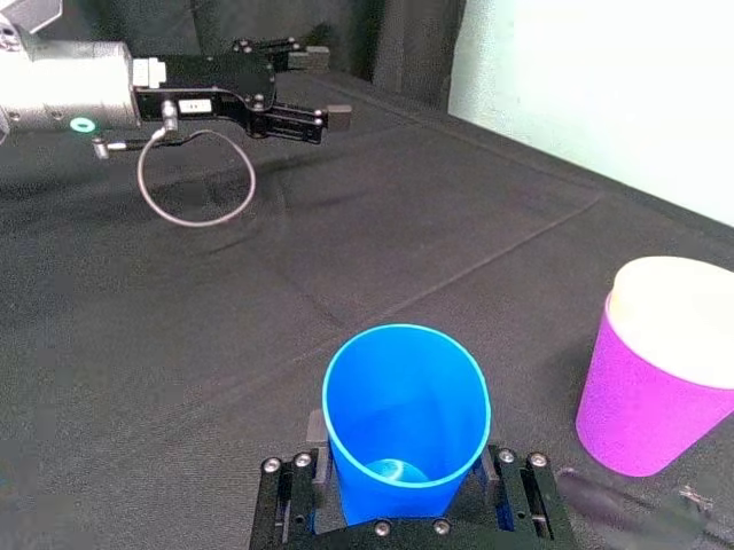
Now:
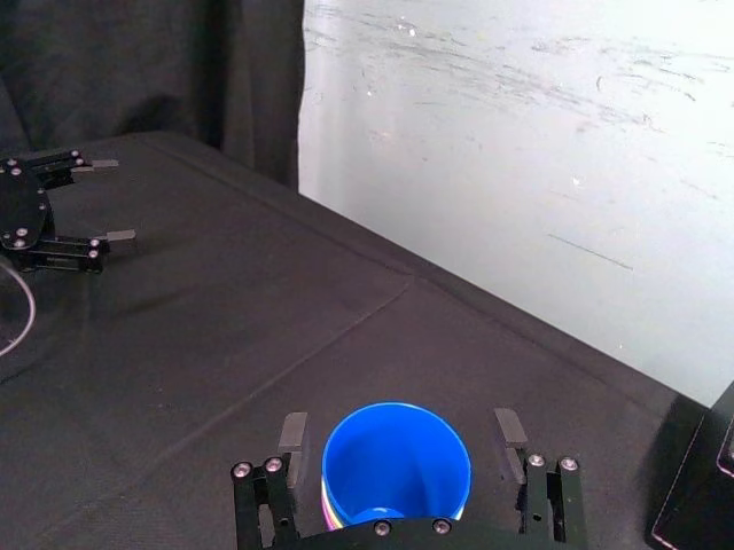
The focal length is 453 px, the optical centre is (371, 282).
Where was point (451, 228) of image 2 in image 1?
[610, 171]
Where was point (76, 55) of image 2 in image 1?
out of view
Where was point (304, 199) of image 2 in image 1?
[467, 124]
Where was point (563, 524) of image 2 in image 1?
on the gripper
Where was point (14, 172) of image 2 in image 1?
[246, 50]
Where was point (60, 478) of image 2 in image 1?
[287, 324]
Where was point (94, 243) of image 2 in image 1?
[318, 113]
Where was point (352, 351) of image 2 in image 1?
[548, 250]
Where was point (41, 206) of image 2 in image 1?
[272, 79]
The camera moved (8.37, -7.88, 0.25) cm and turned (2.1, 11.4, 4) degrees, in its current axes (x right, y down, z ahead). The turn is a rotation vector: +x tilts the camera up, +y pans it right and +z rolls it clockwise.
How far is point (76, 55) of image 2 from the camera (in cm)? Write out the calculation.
In image 1: out of view, so can't triangulate
Depth by eye ~ 65.9 cm
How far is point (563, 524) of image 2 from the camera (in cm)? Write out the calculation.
In image 1: it moves with the camera, so can't triangulate
Depth by eye ~ 13.5 cm
